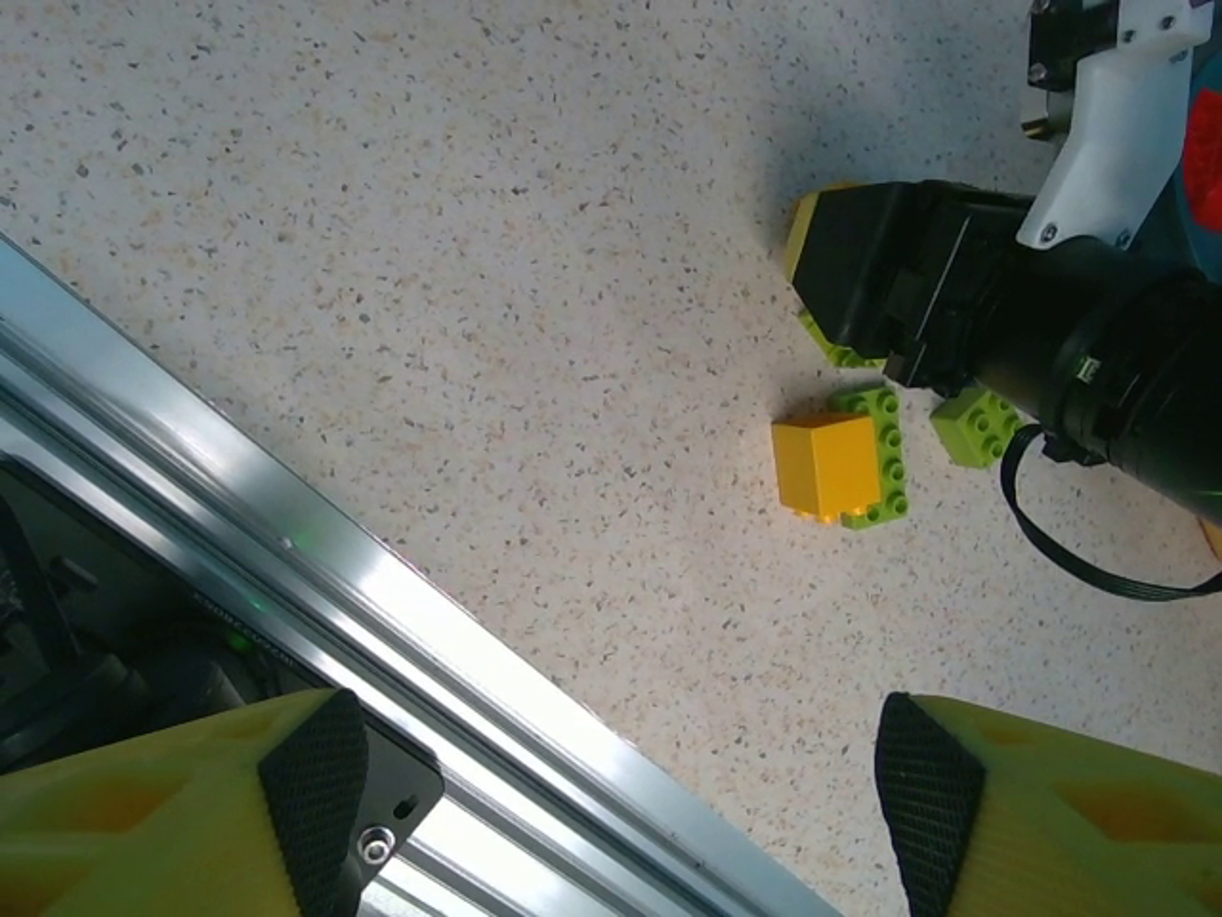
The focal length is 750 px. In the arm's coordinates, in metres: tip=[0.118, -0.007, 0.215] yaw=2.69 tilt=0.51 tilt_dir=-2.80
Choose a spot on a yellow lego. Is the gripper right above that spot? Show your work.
Yellow lego: pixel (825, 449)
Where the gripper would land: (427, 489)
Error right in the image ≈ 0.160 m
Error up in the image ≈ 0.012 m
Image right, in the arm's axes = (cos(yaw), sin(yaw)) = (cos(2.69), sin(2.69)) = (-0.900, 0.436)
Image up, in the arm's axes = (-sin(yaw), cos(yaw)) = (-0.436, -0.900)
Move = error right * image right + error up * image up = 0.160 * (-0.900, 0.436) + 0.012 * (-0.436, -0.900) = (-0.149, 0.059) m
Target = tip + move = (0.118, -0.007) + (-0.149, 0.059) = (-0.031, 0.052) m
Length of the move = sqrt((-0.149)^2 + 0.059^2) = 0.160 m
Lined up (within 0.02 m)? 0.160 >= 0.02, so no
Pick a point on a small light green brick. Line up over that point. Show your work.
Small light green brick: pixel (978, 425)
Where the gripper would land: (427, 489)
Error right in the image ≈ 0.254 m
Error up in the image ≈ 0.020 m
Image right, in the arm's axes = (cos(yaw), sin(yaw)) = (cos(2.69), sin(2.69)) = (-0.900, 0.436)
Image up, in the arm's axes = (-sin(yaw), cos(yaw)) = (-0.436, -0.900)
Move = error right * image right + error up * image up = 0.254 * (-0.900, 0.436) + 0.020 * (-0.436, -0.900) = (-0.237, 0.093) m
Target = tip + move = (0.118, -0.007) + (-0.237, 0.093) = (-0.119, 0.086) m
Length of the move = sqrt((-0.237)^2 + 0.093^2) = 0.255 m
Lined up before the move (within 0.02 m)? 0.255 >= 0.02, so no
